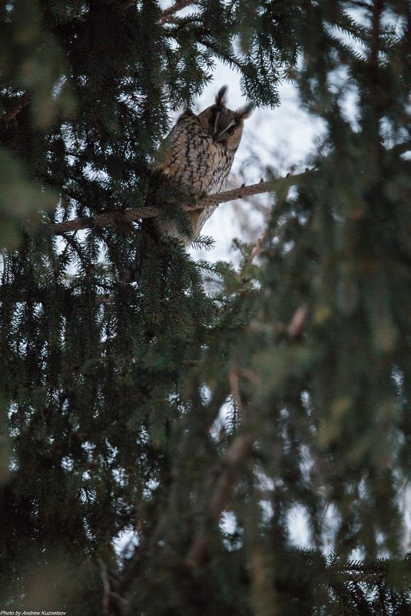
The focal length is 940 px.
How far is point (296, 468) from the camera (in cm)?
133.7
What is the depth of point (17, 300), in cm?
188.7
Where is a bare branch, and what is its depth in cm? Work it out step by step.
Position in the image: (154, 212)
Edges: (52, 231), (306, 175)
Size in pixels = sqrt((306 - 52)^2 + (231 - 175)^2) = 260 px
True size ≈ 55.0 cm
Distance = focal length * true size / size in pixels = 940 * 55.0 / 260 = 198.8 cm
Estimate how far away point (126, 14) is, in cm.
184.2
